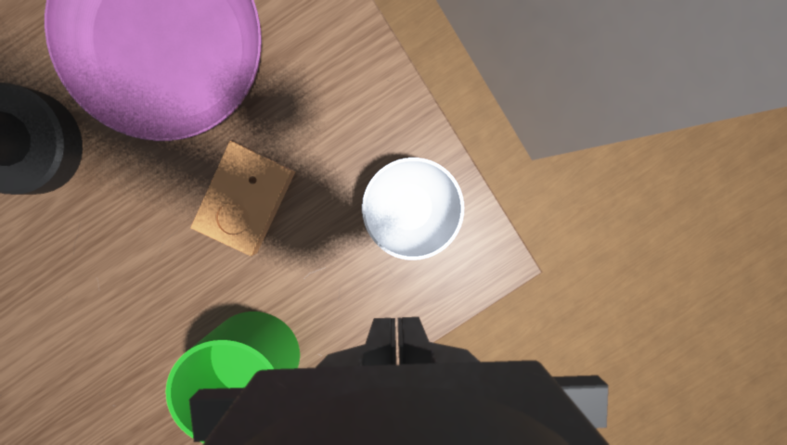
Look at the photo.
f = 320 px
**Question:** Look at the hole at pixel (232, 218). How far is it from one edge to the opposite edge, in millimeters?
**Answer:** 28 millimetres

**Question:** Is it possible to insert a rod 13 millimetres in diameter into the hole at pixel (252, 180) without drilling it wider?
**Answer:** no

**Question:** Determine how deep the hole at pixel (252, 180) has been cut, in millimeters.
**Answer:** 9 millimetres

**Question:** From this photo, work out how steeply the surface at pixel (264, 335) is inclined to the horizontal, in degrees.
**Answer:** 90 degrees

